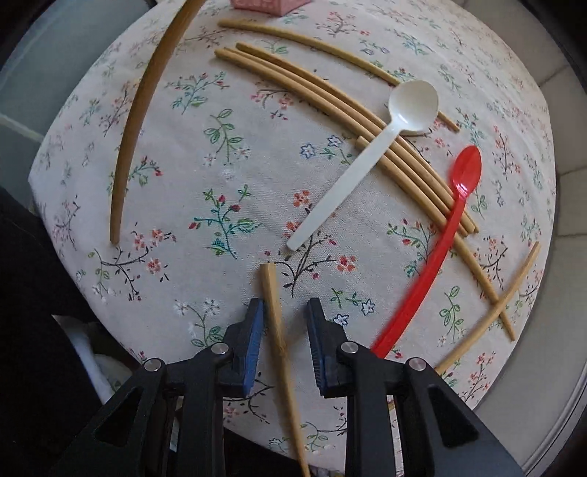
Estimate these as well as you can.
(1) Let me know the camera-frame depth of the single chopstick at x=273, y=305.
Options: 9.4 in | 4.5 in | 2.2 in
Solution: 4.5 in
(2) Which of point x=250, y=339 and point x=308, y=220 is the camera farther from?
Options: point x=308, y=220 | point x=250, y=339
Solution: point x=308, y=220
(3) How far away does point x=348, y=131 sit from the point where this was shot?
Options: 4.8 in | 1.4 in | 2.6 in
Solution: 4.8 in
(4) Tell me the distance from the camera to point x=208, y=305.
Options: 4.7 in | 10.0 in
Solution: 4.7 in
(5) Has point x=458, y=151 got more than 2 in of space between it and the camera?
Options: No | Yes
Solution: Yes
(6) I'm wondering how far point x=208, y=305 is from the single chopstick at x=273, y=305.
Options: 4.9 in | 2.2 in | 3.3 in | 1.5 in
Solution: 1.5 in
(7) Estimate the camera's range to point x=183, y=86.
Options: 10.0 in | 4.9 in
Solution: 4.9 in
